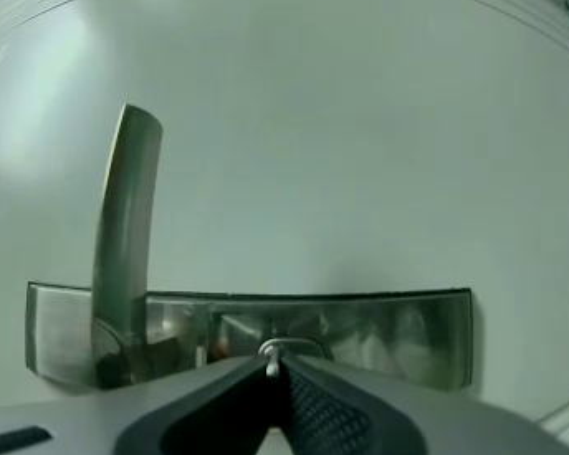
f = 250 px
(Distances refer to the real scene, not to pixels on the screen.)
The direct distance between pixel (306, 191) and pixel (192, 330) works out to 0.112 m.
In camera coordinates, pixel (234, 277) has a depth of 0.150 m.
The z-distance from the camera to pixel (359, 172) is 0.172 m.
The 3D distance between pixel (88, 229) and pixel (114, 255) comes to 0.105 m.
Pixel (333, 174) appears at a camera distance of 0.171 m.
